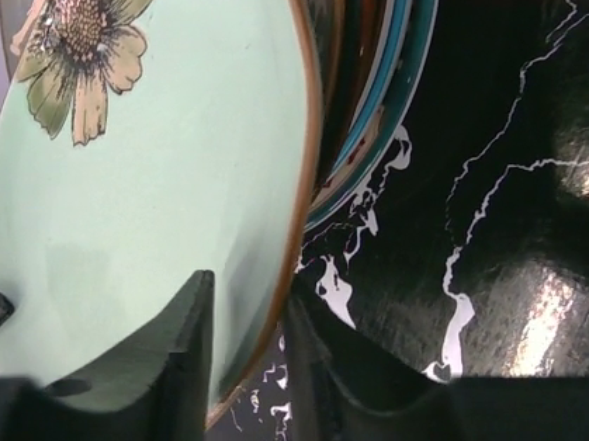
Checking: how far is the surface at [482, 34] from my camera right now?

~0.178 meters

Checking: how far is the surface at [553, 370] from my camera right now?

~0.176 meters

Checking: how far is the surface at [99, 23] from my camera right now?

~0.210 meters

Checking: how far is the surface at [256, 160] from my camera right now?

~0.143 meters

